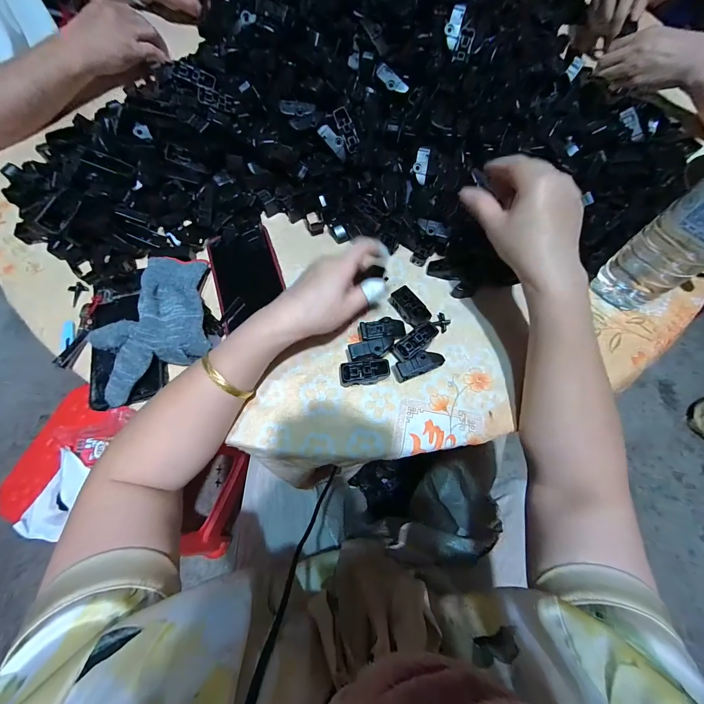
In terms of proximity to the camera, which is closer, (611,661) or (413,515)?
(611,661)

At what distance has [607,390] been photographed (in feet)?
0.91

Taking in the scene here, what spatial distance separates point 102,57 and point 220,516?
98.3 centimetres

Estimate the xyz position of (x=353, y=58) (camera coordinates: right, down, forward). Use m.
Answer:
(0.002, -0.360, 0.393)

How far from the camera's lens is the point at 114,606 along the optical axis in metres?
0.19

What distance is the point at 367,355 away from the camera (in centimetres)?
32.9

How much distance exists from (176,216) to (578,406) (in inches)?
19.25

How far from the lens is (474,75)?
383mm

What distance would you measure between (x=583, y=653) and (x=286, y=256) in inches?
16.76

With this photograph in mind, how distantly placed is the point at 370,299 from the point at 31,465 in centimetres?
76.6

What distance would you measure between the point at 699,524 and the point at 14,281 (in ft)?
5.83

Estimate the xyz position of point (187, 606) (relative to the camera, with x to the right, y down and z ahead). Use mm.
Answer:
(-105, 162, 204)

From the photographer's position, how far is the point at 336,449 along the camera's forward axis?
313mm

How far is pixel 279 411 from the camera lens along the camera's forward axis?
0.33 m

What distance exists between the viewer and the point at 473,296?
37.0 cm

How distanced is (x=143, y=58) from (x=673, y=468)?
173.5 centimetres

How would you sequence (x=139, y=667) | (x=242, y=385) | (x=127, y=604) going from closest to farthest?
1. (x=139, y=667)
2. (x=127, y=604)
3. (x=242, y=385)

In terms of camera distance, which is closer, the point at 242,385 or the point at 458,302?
the point at 242,385

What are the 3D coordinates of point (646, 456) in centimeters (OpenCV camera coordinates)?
(99.9, 35.4, 108.6)

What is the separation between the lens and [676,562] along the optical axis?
0.94m

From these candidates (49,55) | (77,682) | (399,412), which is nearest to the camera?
(77,682)

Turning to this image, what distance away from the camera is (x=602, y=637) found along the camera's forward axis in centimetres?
19.7

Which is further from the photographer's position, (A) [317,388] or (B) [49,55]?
(B) [49,55]
